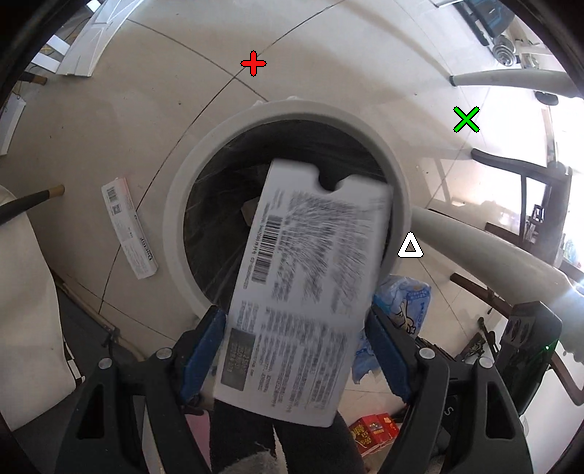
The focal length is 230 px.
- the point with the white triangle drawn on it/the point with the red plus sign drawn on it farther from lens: the point with the white triangle drawn on it
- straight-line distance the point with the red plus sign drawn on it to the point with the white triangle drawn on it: 25.6 in
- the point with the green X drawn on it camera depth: 21.5 in
